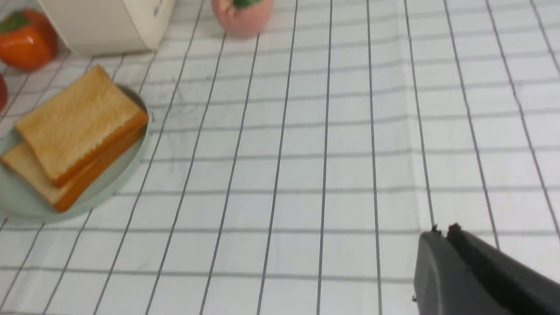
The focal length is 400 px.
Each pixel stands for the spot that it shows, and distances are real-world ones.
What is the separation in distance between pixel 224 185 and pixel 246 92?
127 mm

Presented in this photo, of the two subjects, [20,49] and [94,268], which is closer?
[94,268]

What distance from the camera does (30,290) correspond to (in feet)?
1.20

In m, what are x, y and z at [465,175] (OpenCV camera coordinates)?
(0.158, 0.010, 0.356)

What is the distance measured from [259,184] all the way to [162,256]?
11.1 cm

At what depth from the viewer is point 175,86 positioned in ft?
1.61

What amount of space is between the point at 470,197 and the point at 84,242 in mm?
359

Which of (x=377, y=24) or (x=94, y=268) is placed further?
(x=377, y=24)

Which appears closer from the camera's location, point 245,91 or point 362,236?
point 362,236

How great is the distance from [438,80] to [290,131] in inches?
6.51

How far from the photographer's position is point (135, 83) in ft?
1.65

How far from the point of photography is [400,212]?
1.138 feet

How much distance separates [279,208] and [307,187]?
0.112ft

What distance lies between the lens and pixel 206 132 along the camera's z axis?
0.44m

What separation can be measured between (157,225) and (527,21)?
452 mm

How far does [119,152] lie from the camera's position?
1.428 feet

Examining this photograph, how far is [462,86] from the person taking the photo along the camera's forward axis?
412 millimetres

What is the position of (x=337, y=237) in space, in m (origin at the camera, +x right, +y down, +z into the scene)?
(0.042, 0.063, 0.344)

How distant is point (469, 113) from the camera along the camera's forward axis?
15.43 inches

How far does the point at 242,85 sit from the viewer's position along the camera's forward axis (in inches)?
18.51

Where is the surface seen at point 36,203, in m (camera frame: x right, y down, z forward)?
(-0.261, 0.040, 0.413)
